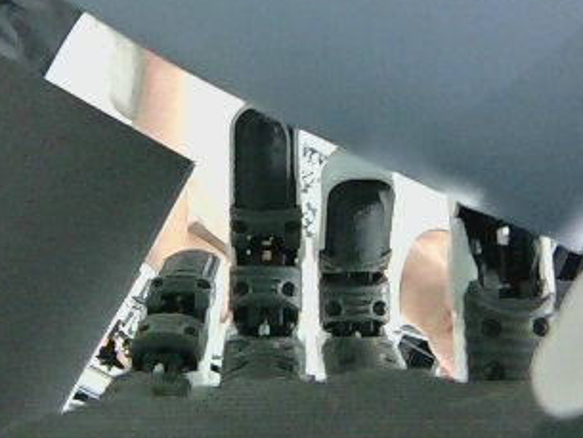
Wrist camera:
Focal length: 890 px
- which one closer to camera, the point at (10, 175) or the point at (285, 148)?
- The point at (285, 148)
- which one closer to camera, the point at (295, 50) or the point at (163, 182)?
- The point at (295, 50)
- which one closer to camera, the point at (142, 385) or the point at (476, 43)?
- The point at (476, 43)
